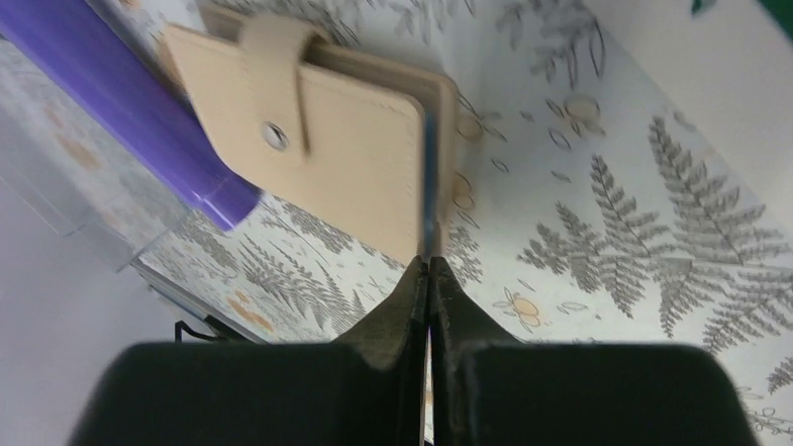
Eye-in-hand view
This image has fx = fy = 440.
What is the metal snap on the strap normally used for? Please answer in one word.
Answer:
Fastening
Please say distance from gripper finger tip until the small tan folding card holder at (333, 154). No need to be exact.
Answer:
48 millimeters
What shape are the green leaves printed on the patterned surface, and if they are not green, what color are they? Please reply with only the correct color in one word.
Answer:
Gray
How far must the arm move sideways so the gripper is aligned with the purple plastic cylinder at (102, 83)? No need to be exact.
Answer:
142 millimeters left
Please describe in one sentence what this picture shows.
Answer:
A dark two-fingered gripper points toward a tan holder with a snap-fastened strap, which lies beside a purple cylindrical object on a white surface printed with fern-like leaves.
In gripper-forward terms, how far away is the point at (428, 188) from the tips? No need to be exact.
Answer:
7 millimeters
